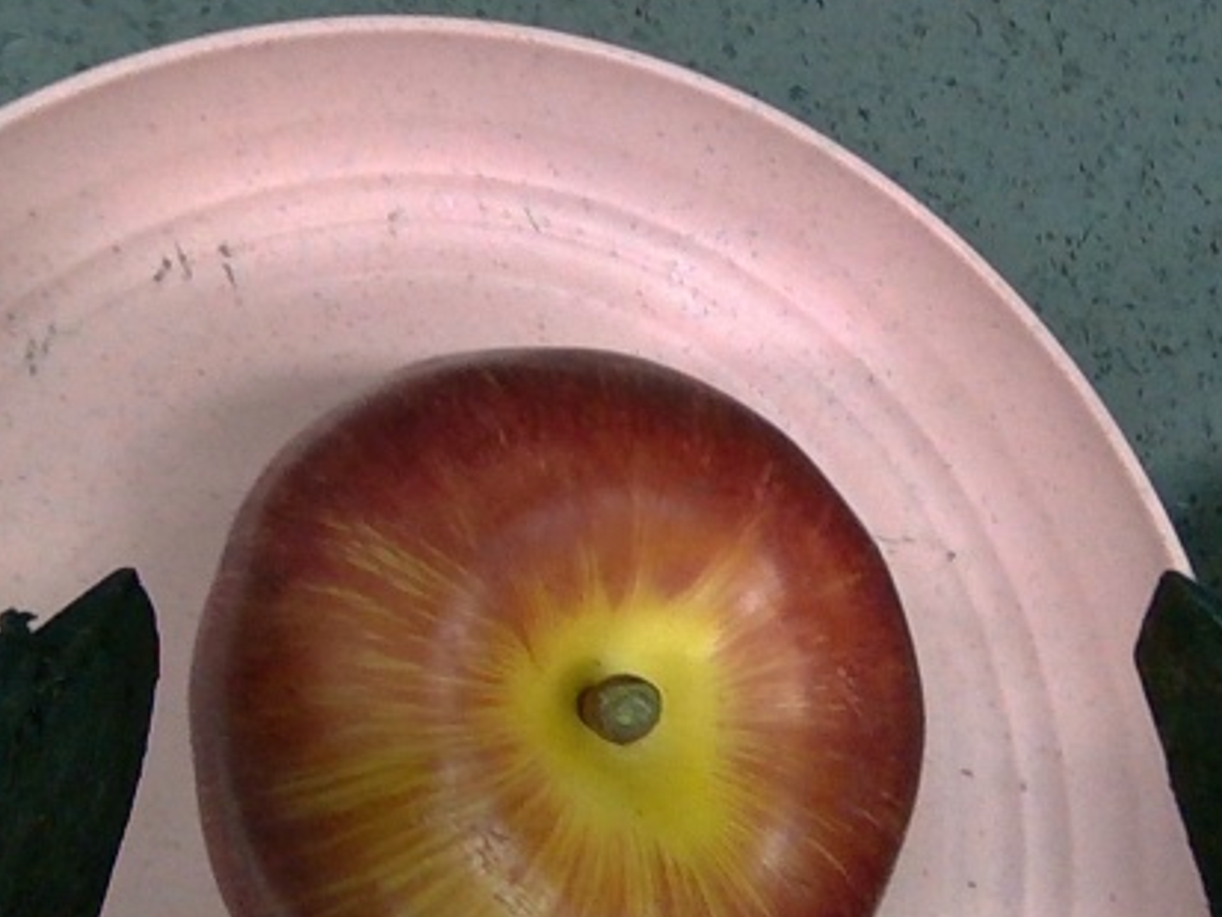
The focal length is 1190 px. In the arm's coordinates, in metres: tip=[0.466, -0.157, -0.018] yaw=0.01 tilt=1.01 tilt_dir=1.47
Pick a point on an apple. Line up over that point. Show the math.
Apple: at (557, 684)
Where the gripper would land: (633, 624)
Gap right in the image ≈ -0.007 m
Gap up in the image ≈ -0.005 m
Image right, in the arm's axes = (cos(yaw), sin(yaw)) = (cos(0.01), sin(0.01)) = (1.000, 0.010)
Image up, in the arm's axes = (-sin(yaw), cos(yaw)) = (-0.010, 1.000)
Move = gap right · image right + gap up · image up = -0.007 · (1.000, 0.010) + (-0.005) · (-0.010, 1.000) = (-0.007, -0.005) m
Target = tip + move = (0.466, -0.157) + (-0.007, -0.005) = (0.459, -0.162) m
Length of the move = √((-0.007)² + (-0.005)²) = 0.009 m
Already lined up (within 0.02 m)? 0.009 < 0.02, so yes
